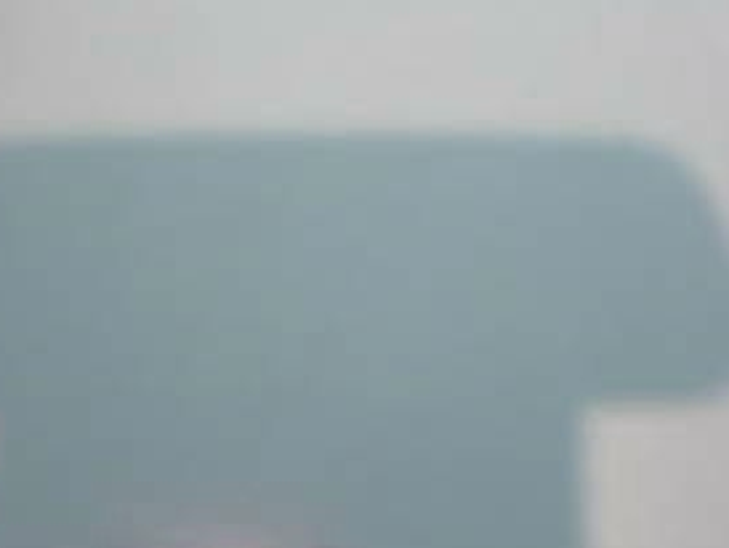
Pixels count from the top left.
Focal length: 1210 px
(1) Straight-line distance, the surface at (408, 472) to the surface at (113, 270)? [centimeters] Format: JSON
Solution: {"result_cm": 3}
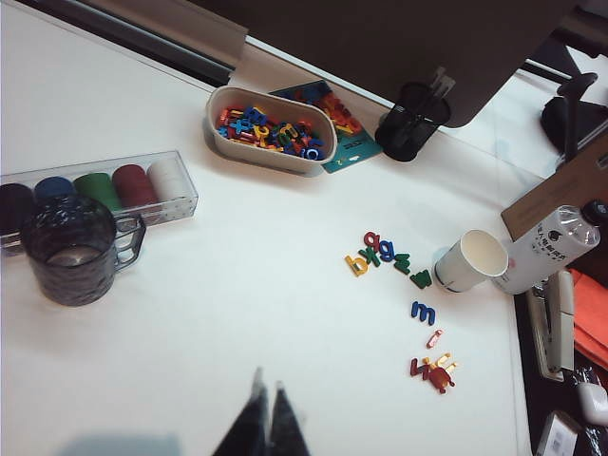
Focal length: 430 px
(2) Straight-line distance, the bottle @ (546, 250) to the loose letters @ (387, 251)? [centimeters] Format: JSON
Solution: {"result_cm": 21}
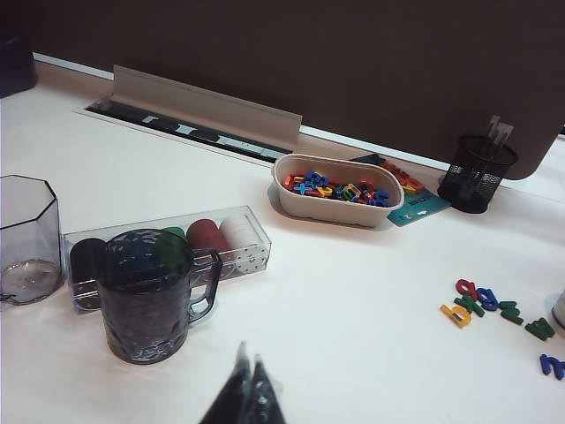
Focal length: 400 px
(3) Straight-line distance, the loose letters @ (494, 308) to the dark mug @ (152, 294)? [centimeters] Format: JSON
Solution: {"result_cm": 40}
